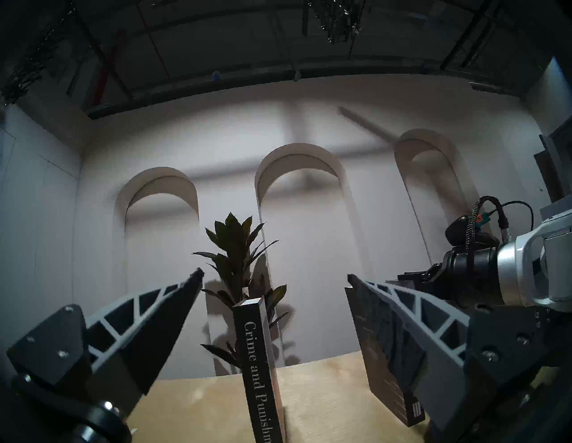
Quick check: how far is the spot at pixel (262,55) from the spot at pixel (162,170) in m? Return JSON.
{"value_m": 2.95}

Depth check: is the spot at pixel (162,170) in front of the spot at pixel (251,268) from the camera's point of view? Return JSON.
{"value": false}

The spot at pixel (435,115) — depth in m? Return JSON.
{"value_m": 2.05}

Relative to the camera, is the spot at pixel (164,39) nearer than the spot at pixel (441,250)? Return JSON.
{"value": false}

